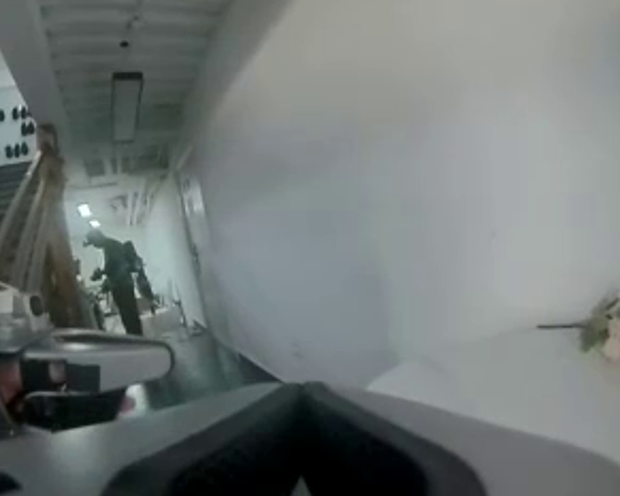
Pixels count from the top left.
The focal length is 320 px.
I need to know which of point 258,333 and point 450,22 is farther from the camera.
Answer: Point 258,333 is the more distant one.
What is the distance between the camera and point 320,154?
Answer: 1.26 m or so.
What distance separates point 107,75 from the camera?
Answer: 2.07 m.
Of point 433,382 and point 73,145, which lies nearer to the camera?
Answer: I'd say point 433,382.
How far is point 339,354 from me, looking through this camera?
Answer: Approximately 1.45 m.
